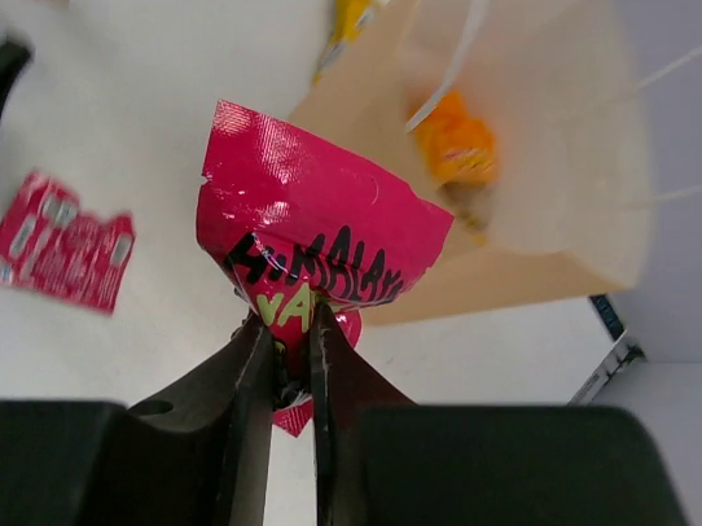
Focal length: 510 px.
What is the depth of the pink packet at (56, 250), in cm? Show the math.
Real size ≈ 8.3 cm
Opposite edges: (43, 291), (75, 194)
Apparent size = √((75 - 43)² + (291 - 194)²) = 102 px
Depth = focal length × real size / apparent size = 510 × 8.3 / 102 = 41.5 cm
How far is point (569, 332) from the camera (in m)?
0.63
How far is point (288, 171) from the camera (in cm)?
12.4
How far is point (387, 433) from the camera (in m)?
0.03
